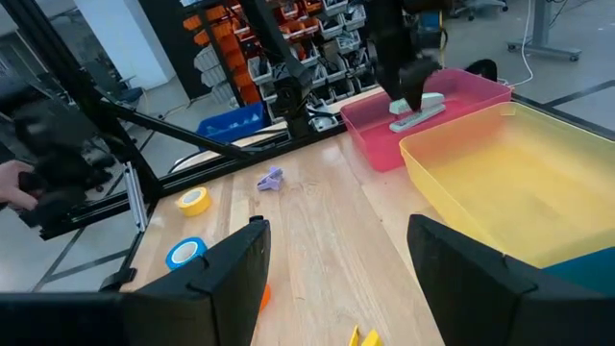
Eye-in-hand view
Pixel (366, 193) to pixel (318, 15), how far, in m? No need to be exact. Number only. 1.93
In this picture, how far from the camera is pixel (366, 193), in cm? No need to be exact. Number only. 50
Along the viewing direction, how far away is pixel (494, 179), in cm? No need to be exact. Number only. 43
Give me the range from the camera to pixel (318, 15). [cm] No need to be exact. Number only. 208
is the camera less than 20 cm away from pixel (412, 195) no
